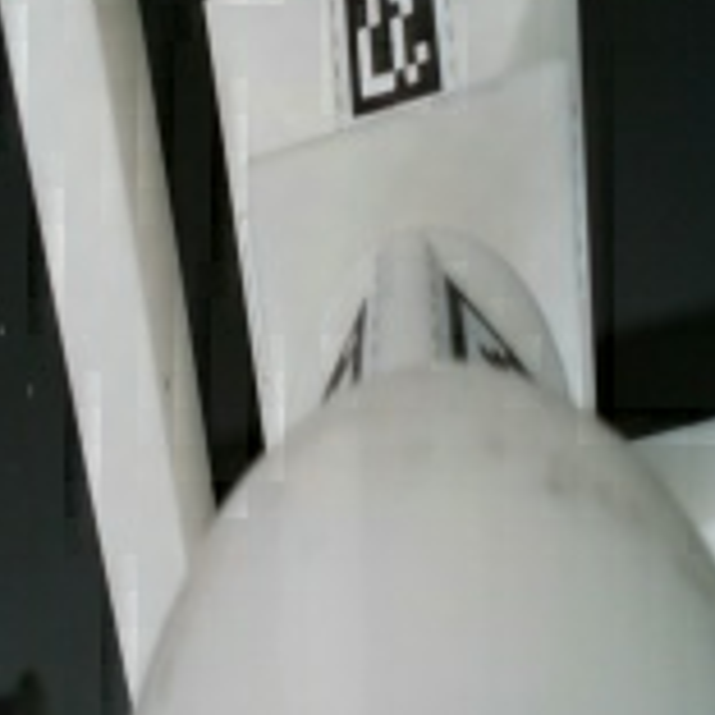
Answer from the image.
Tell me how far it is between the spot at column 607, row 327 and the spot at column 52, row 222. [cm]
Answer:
14.1 centimetres
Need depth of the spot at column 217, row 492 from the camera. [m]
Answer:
0.208 metres
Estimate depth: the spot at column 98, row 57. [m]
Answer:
0.154 metres
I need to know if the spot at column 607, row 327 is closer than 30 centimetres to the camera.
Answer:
Yes
